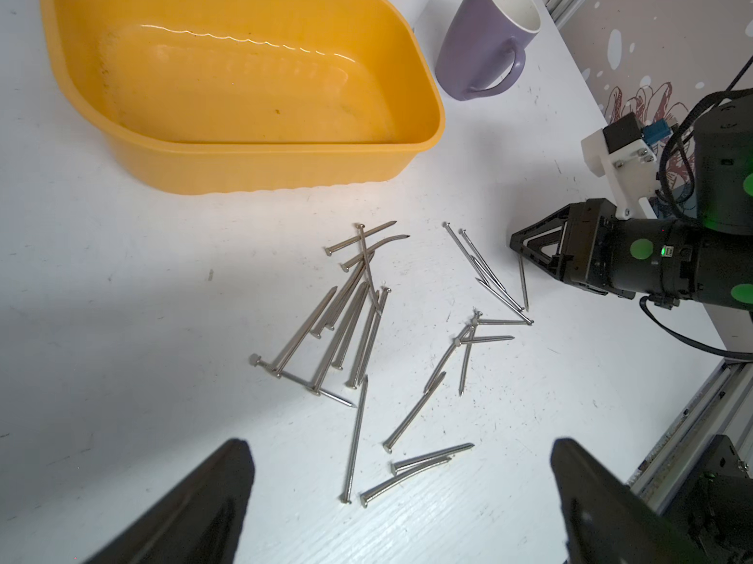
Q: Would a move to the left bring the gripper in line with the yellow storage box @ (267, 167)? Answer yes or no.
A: yes
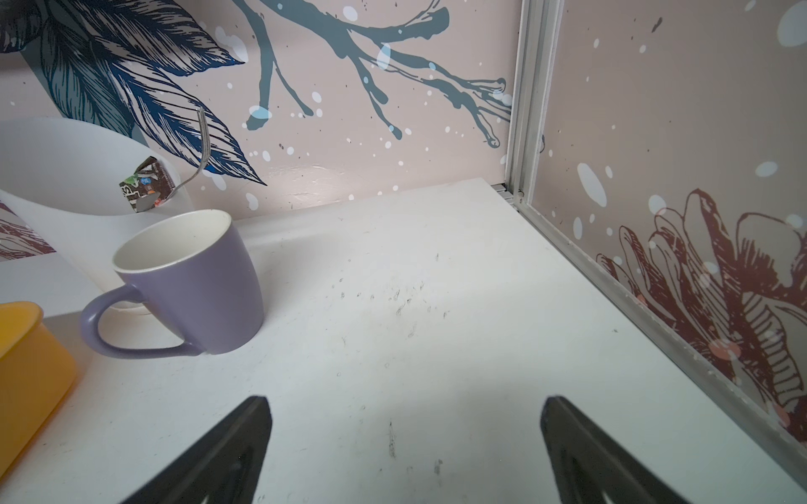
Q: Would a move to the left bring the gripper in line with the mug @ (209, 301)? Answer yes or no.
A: yes
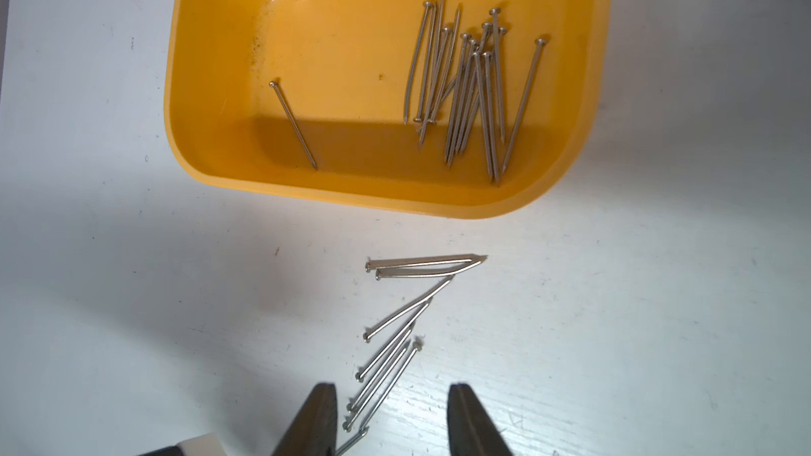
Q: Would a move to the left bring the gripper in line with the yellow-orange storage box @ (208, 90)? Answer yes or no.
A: yes
